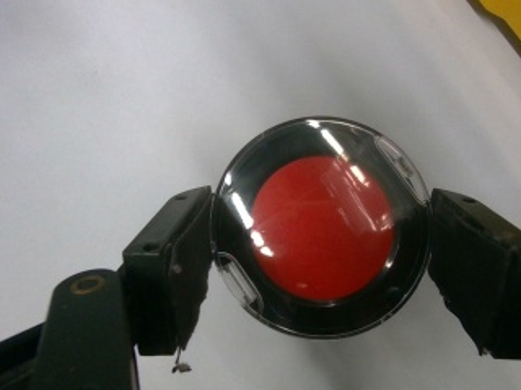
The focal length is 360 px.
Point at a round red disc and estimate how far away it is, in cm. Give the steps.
Location: (321, 228)
Edge pixels: (321, 156), (321, 299)
Size in pixels = 299 − 156 = 143 px
True size ≈ 3.3 cm
Distance = focal length × true size / size in pixels = 360 × 3.3 / 143 = 8.3 cm
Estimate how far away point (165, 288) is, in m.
0.067
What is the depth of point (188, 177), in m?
0.167
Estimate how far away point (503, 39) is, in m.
0.183
